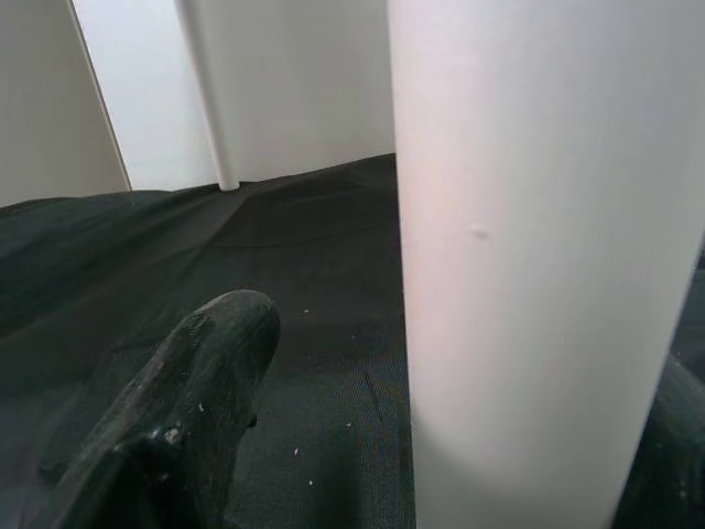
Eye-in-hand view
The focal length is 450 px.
Report the point-to-point distance between the surface at column 345, row 466 and the surface at column 206, row 310.
[A] 5.4cm
[B] 10.8cm
[C] 2.8cm

[B] 10.8cm

how far away is the surface at column 160, row 159 from the camera in this shot
[A] 60.1cm
[B] 96.4cm
[C] 37.5cm

[A] 60.1cm

Check: the surface at column 84, row 215 nearer than 30cm to camera?
[A] No
[B] Yes

[A] No

